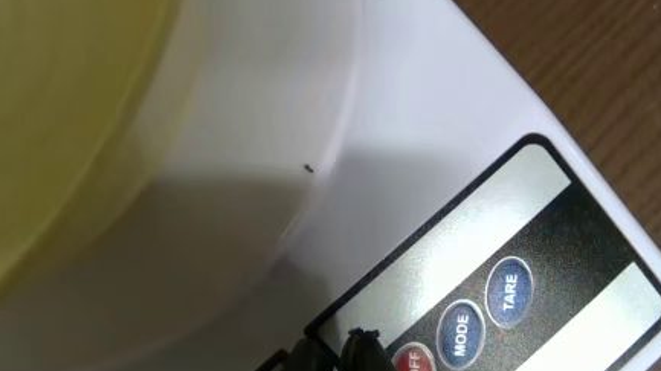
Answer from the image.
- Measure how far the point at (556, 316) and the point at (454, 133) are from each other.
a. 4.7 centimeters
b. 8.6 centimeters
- a
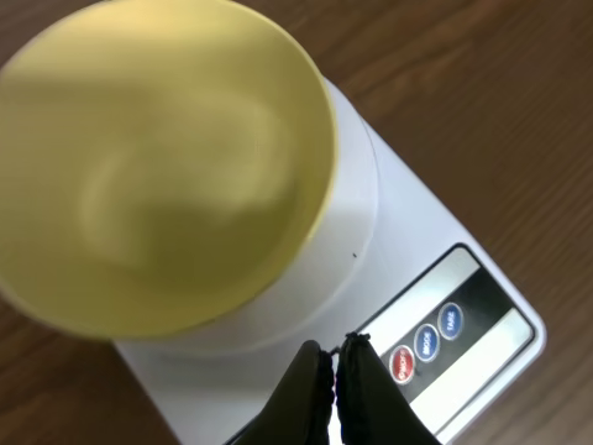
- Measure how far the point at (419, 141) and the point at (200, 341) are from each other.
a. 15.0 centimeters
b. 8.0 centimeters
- a
